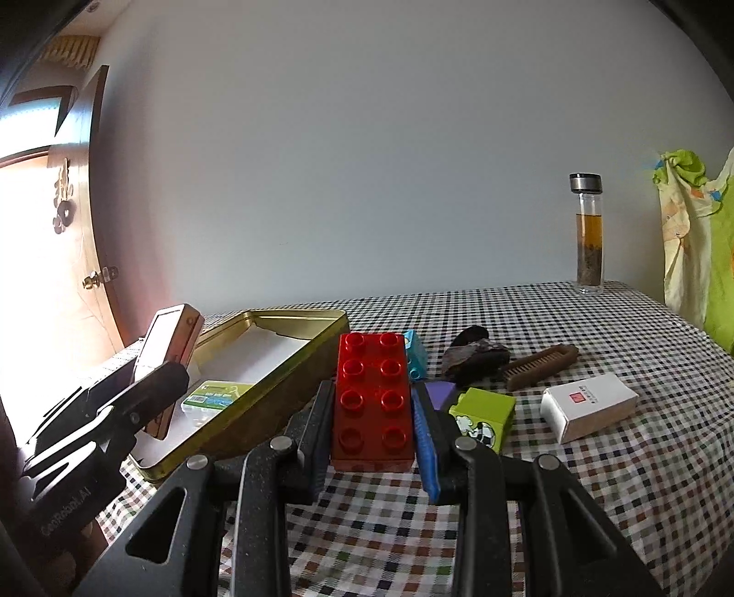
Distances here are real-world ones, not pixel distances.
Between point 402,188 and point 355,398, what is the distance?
0.46 meters

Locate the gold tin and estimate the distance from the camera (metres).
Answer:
(256,413), 0.199 metres

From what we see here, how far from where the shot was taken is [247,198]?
549 millimetres

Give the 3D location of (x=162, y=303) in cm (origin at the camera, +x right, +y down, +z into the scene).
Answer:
(-68.1, -3.7, 73.7)

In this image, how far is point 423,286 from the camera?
1.754 ft

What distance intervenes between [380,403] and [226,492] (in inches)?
2.58

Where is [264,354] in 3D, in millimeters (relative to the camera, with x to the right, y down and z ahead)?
(-142, 53, 358)

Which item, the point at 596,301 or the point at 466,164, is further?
the point at 466,164

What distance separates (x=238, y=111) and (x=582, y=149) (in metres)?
0.74

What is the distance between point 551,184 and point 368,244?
1.245 feet

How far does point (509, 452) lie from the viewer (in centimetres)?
16.2

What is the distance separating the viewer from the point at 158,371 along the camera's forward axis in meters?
0.10

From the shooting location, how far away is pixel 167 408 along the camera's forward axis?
0.359 feet

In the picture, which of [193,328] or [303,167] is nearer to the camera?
[193,328]

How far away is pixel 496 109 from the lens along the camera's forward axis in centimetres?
37.6

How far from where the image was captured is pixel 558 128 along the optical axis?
13.95 inches

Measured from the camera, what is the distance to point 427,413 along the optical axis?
0.308 feet

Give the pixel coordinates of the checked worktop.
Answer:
(597, 482)

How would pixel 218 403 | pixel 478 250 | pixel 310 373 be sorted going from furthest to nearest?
pixel 478 250 > pixel 310 373 > pixel 218 403
